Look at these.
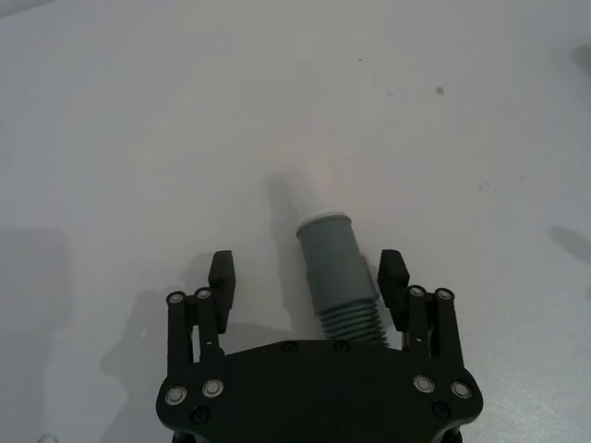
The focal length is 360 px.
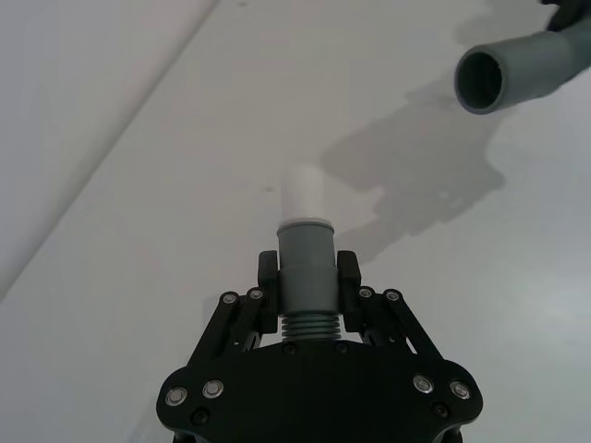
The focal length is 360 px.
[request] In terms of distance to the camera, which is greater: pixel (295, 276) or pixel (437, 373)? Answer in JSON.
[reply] {"answer": "pixel (295, 276)"}
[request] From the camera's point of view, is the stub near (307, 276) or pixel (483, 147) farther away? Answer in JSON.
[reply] {"answer": "pixel (483, 147)"}
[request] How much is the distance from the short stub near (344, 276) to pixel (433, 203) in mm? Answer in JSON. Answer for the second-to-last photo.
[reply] {"answer_mm": 73}
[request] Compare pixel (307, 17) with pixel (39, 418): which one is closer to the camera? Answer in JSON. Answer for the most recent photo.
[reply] {"answer": "pixel (39, 418)"}
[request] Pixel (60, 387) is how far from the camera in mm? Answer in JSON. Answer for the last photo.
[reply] {"answer_mm": 205}
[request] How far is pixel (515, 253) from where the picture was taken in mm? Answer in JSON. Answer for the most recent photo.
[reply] {"answer_mm": 254}
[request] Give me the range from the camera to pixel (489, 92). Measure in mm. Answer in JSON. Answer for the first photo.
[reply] {"answer_mm": 220}
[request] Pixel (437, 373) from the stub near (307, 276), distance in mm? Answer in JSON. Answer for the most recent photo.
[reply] {"answer_mm": 60}
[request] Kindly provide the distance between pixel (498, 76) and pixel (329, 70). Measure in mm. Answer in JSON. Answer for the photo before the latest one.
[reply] {"answer_mm": 109}
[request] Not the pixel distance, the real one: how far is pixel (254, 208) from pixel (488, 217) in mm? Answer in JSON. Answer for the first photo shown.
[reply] {"answer_mm": 123}
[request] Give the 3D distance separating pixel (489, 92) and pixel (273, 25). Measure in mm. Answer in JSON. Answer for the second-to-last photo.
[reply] {"answer_mm": 138}
